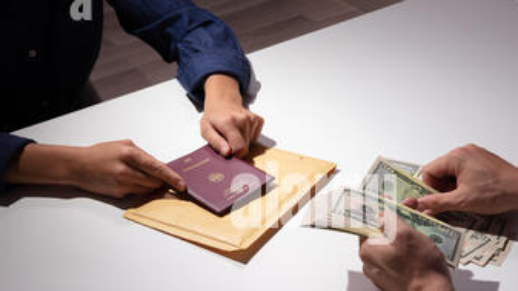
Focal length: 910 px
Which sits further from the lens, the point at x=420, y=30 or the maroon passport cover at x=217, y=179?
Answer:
point at x=420, y=30
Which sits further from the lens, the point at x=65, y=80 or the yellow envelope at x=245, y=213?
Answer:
point at x=65, y=80
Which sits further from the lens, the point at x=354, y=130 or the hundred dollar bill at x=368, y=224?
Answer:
point at x=354, y=130
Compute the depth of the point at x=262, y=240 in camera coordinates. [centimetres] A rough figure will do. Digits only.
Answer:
102
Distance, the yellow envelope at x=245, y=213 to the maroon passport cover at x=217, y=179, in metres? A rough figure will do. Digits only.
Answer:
0.07
